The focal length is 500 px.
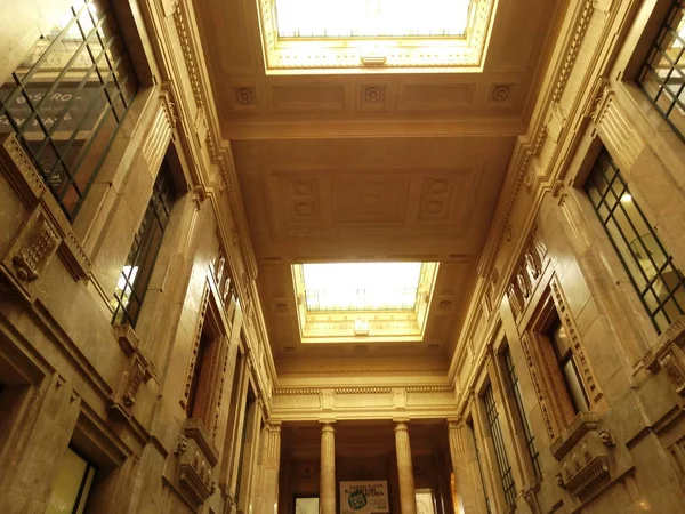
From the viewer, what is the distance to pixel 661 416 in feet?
15.9

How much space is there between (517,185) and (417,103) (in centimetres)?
231

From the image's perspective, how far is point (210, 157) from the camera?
815 centimetres

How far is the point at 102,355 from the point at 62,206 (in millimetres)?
1312

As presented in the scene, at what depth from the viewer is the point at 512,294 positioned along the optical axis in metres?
9.45

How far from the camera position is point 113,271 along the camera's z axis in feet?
15.4

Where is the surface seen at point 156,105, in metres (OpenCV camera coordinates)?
(-2.20, -1.79, 5.93)

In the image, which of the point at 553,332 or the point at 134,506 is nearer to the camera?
the point at 134,506

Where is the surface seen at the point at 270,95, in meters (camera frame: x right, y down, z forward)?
(-1.21, -2.71, 8.38)

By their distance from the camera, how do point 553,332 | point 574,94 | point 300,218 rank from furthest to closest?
point 300,218 → point 553,332 → point 574,94

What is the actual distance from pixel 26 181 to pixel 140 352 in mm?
2305

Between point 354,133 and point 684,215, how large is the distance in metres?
5.28

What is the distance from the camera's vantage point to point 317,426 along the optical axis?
588 inches

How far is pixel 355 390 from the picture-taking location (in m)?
14.9

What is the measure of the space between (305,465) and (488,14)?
14.7 m

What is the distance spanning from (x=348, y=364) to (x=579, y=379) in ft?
28.7

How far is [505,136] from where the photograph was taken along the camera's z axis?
28.3 ft

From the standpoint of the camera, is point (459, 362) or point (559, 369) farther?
point (459, 362)

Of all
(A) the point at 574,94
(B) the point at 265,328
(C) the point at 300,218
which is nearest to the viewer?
(A) the point at 574,94

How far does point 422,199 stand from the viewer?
9.95 metres

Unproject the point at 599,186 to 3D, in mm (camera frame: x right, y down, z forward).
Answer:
(3448, -940, 6699)

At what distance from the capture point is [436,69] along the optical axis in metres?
8.16

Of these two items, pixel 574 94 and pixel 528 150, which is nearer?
pixel 574 94
